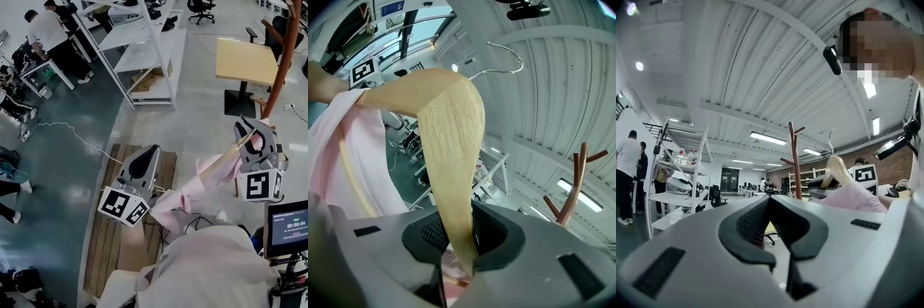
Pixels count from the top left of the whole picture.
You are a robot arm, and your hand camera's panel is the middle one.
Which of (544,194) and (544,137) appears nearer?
(544,137)

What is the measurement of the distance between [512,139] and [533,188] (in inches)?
88.20

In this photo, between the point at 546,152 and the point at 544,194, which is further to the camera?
the point at 544,194

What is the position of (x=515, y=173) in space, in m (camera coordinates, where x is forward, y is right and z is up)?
(3.266, 2.152, -0.762)

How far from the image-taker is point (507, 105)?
1467mm

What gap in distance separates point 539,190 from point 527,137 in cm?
228.0

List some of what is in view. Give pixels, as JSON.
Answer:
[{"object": "light wooden hanger", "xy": [449, 145]}]

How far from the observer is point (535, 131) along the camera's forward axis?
1485 millimetres

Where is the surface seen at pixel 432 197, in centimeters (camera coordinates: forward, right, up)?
(144.5, -51.7, -74.8)

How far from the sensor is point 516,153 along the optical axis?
7.929ft

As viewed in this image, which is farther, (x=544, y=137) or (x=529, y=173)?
(x=529, y=173)

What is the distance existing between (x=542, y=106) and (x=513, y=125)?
0.79 metres

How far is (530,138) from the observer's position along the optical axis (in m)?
1.70

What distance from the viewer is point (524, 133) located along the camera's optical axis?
1.76 m

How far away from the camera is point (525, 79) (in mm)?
952

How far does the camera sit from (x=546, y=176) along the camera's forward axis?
1967 millimetres

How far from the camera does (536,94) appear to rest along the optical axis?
38.99 inches

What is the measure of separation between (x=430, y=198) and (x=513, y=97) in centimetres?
230.8
